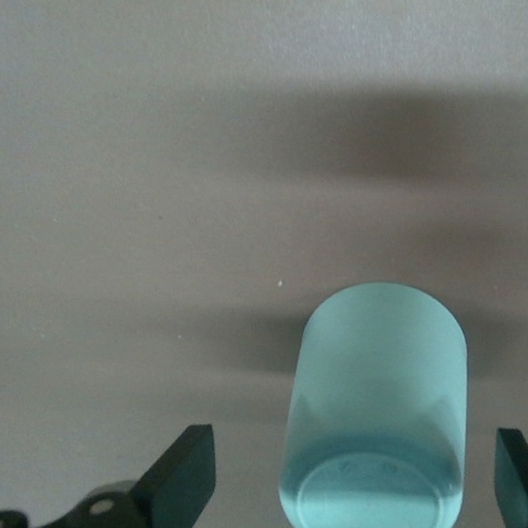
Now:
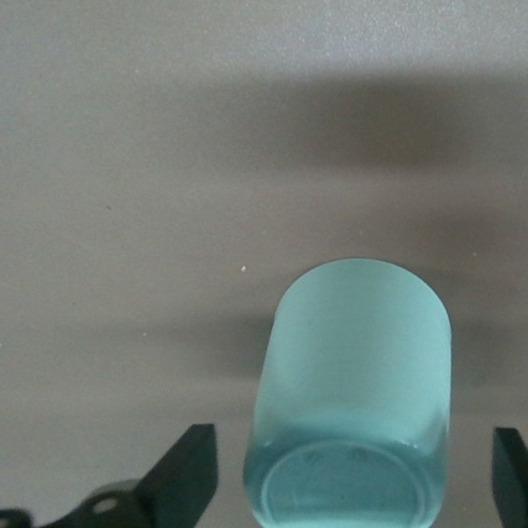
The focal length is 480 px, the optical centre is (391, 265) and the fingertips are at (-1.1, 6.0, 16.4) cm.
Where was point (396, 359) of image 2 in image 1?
[420, 382]
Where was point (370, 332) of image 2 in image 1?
[398, 355]
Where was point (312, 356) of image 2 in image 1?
[343, 376]
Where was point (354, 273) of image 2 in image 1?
[382, 297]
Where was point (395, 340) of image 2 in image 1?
[420, 364]
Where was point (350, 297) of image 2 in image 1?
[379, 320]
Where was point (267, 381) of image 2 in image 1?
[300, 395]
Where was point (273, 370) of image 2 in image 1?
[306, 385]
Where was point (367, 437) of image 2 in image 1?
[394, 452]
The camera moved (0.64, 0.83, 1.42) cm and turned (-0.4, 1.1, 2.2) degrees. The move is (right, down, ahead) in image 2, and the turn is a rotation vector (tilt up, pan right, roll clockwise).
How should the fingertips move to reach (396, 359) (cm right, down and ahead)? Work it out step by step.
In image 1: (420, 382)
Lens distortion: small
Corrected for the turn = (420, 382) rotated by (0.4, -1.1, -2.2) degrees = (415, 377)
Parallax in x = 415 - 396 = 19 px
Pixels from centre = 415 - 391 = 24 px
Depth = (focal length · move right - pixels from centre · move ahead) / parallax = (480 · 0.64 - 24 · 1.42) / 19 = (307.2 - 34.08) / 19 = 273.12 / 19 = 14.4 cm
Right of the camera = (x - centre x) · depth / focal length = (396 - 391) · 14.4 / 480 = 0.1 cm
Down from the camera = (y - centre y) · depth / focal length = (359 - 265) · 14.4 / 480 = 2.8 cm
Offset = (right, down, depth) - fingertips = (0.1, 2.8, 14.4) - (-1.1, 6.0, 16.4) = (1.2, -3.2, -2.0) cm
Between the fingers? no
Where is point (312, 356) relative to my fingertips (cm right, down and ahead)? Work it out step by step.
In image 1: (343, 376)
Lens distortion: small
Corrected for the turn = (343, 376) rotated by (0.4, -1.1, -2.2) degrees = (338, 375)
Parallax in x = 338 - 312 = 26 px
Pixels from centre = 338 - 391 = -53 px
Depth = (focal length · move right - pixels from centre · move ahead) / parallax = (480 · 0.64 - (-53) · 1.42) / 26 = (307.2 - (-75.26)) / 26 = 382.46 / 26 = 14.7 cm
Right of the camera = (x - centre x) · depth / focal length = (312 - 391) · 14.7 / 480 = -2.4 cm
Down from the camera = (y - centre y) · depth / focal length = (356 - 265) · 14.7 / 480 = 2.8 cm
Offset = (right, down, depth) - fingertips = (-2.4, 2.8, 14.7) - (-1.1, 6.0, 16.4) = (-1.3, -3.2, -1.7) cm
Between the fingers? no
